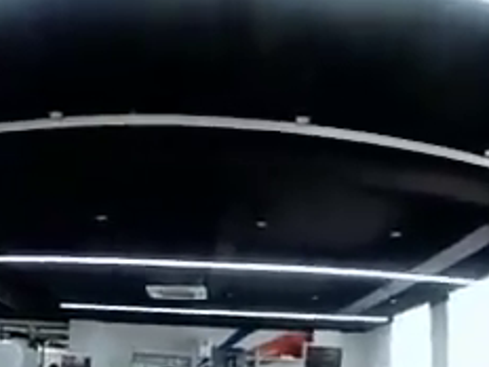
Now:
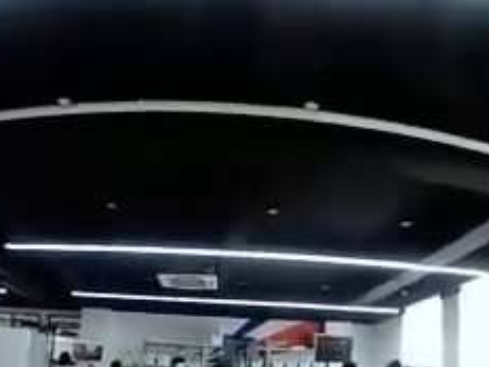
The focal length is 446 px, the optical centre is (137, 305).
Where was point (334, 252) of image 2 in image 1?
[323, 263]
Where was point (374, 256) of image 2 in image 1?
[363, 266]
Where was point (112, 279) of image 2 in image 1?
[101, 291]
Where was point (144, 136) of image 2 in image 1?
[135, 149]
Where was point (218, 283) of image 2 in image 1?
[207, 294]
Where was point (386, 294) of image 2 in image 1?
[375, 303]
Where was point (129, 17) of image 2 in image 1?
[122, 31]
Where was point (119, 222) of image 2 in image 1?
[108, 234]
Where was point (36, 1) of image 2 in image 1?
[30, 13]
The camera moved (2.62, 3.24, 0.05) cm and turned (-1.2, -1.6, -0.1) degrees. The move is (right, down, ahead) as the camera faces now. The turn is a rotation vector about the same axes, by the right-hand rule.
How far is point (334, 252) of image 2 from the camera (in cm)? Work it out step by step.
In image 1: (323, 263)
Lens distortion: too large to triangulate
Estimated depth ≈ 489.5 cm
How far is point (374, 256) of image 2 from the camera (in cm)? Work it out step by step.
In image 1: (363, 266)
Lens distortion: too large to triangulate
Estimated depth ≈ 483.4 cm
